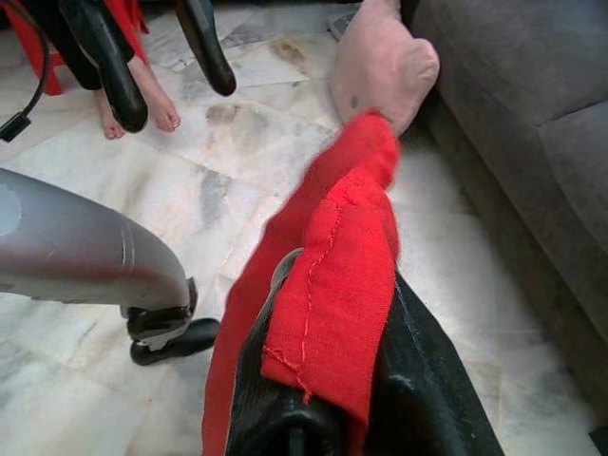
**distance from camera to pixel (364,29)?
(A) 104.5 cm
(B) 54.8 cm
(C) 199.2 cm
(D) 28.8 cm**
(A) 104.5 cm

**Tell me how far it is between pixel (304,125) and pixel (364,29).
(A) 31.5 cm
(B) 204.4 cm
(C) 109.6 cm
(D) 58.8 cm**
(A) 31.5 cm

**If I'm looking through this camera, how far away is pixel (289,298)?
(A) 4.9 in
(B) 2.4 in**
(B) 2.4 in

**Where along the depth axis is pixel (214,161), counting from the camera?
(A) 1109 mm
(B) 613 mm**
(A) 1109 mm

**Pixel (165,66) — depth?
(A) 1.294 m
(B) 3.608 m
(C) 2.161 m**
(A) 1.294 m

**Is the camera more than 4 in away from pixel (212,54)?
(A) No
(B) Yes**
(B) Yes

